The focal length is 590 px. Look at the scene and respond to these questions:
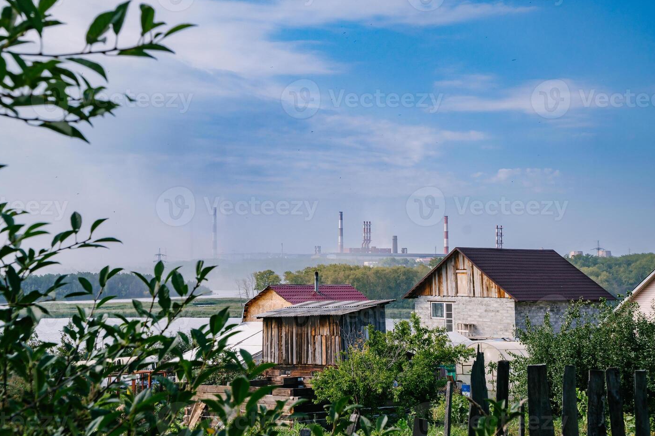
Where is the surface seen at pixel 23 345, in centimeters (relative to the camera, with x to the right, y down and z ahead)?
(-76, 32, 149)

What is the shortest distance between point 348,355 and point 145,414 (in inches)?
520

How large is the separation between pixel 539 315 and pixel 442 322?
15.5ft

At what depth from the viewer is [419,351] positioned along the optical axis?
1341 centimetres

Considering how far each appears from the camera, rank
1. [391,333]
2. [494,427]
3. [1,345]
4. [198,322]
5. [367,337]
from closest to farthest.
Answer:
[1,345], [494,427], [391,333], [367,337], [198,322]

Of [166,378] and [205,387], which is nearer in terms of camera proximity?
[166,378]

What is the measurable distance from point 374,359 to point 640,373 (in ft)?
34.0

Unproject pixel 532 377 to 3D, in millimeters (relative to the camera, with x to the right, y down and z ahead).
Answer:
(1033, 801, 2949)

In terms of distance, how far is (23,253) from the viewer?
1.54 metres

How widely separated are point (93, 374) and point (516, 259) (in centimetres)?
3051

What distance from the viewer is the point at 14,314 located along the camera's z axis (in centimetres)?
138

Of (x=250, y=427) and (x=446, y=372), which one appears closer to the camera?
(x=250, y=427)

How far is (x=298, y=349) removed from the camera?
19.3 meters

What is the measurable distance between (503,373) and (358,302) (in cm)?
1735

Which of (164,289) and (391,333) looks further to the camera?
(391,333)

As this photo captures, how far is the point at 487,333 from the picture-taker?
27.5 meters

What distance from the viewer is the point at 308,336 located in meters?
19.0

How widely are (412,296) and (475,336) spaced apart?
14.1ft

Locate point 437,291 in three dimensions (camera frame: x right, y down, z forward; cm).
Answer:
(561, 376, 3002)

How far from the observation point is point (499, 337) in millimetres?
26505

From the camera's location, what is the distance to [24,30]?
3.51 feet

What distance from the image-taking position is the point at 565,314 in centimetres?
1255

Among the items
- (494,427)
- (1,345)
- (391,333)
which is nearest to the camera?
(1,345)
